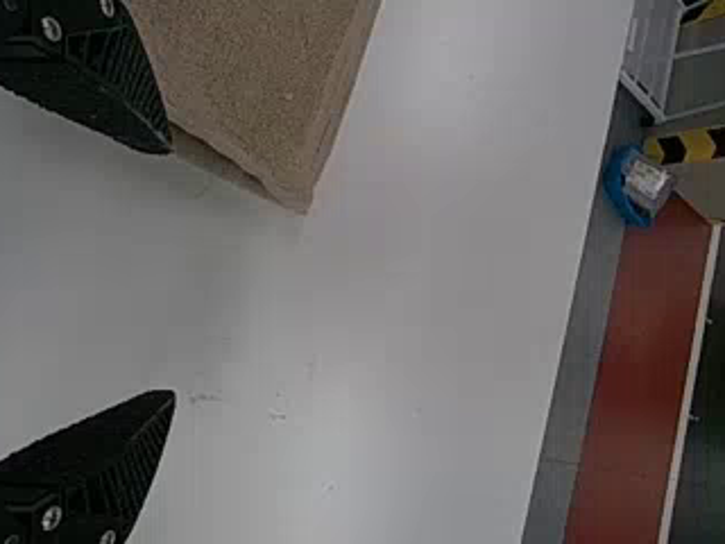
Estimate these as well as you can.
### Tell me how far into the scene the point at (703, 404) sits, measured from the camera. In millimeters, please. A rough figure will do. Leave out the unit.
2619

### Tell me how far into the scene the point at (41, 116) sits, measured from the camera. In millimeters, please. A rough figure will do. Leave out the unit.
225

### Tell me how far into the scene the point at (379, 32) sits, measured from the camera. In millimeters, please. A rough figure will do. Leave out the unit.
331

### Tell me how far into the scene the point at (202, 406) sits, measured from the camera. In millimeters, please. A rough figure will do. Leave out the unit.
271

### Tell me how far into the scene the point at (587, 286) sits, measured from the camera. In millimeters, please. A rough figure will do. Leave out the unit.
1917

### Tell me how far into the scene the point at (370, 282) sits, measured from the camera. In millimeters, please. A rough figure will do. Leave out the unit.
333

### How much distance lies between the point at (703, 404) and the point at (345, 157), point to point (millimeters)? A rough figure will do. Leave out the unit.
3054

